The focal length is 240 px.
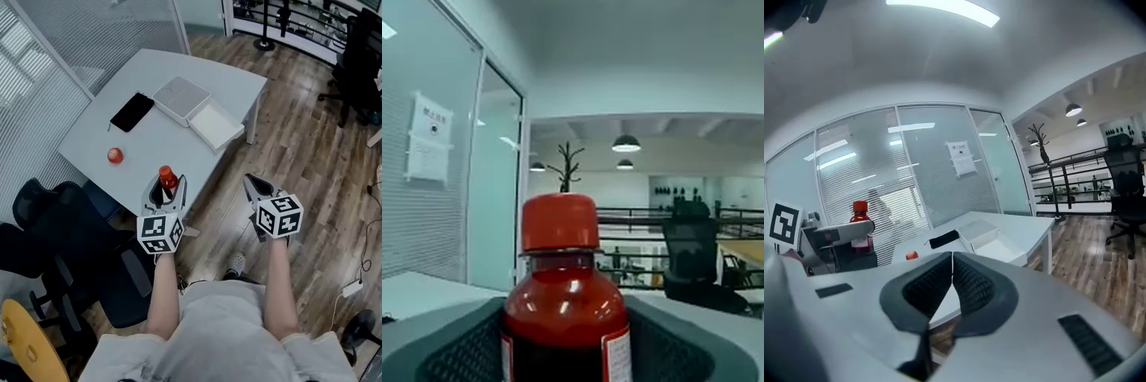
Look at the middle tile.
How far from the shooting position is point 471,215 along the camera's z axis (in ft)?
5.25

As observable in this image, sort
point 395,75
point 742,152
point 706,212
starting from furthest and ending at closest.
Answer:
point 742,152, point 706,212, point 395,75

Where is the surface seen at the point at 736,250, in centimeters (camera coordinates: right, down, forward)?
(136.0, 49.6, 176.2)

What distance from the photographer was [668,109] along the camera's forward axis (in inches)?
93.14

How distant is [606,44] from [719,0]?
1.59 meters

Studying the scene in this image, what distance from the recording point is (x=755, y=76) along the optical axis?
217.4 cm

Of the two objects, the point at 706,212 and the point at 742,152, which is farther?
the point at 742,152

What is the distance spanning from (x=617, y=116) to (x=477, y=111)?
4.963 ft

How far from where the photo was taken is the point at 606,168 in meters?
4.21

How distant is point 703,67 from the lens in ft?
7.57

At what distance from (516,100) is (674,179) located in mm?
2912

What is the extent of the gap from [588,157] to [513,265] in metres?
2.48

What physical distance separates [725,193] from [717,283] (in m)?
2.40

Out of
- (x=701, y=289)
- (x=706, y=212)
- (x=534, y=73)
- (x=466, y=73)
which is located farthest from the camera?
(x=534, y=73)

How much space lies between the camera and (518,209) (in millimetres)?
2464

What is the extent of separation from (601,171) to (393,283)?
368.8cm

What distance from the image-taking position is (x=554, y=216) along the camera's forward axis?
0.08 m

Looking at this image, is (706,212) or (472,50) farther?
(706,212)

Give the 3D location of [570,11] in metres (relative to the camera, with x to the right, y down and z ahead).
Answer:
(-0.005, -2.314, 2.631)

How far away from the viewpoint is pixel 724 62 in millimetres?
2258

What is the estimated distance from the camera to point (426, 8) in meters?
1.01

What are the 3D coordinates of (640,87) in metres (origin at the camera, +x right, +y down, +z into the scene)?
(0.743, -1.127, 2.441)
